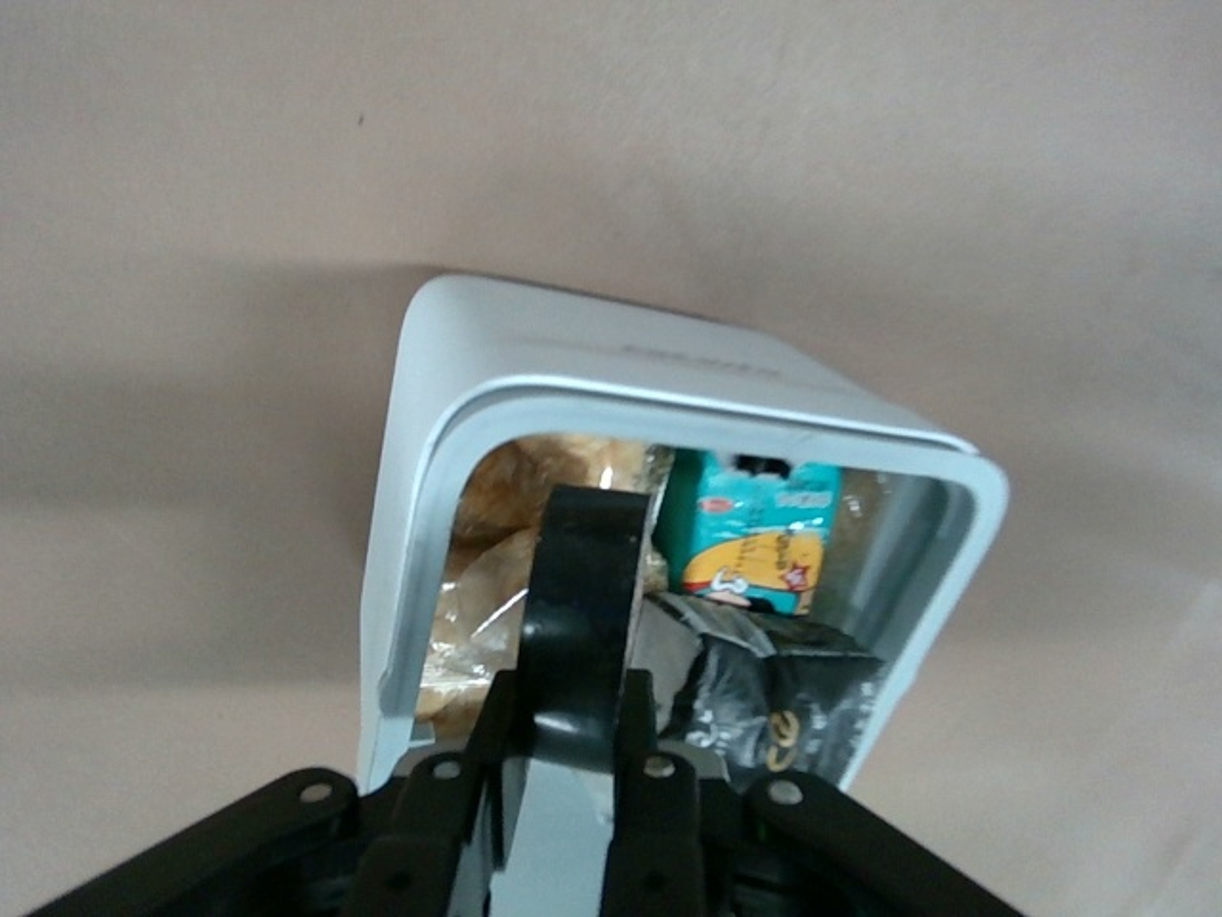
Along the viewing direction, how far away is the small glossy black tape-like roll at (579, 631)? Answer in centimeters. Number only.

13

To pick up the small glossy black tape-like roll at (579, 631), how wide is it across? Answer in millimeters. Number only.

19

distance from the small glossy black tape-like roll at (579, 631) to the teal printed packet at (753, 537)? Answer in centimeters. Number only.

7

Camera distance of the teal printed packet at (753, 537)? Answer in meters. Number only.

0.19

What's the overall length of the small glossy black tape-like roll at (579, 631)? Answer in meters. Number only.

0.05

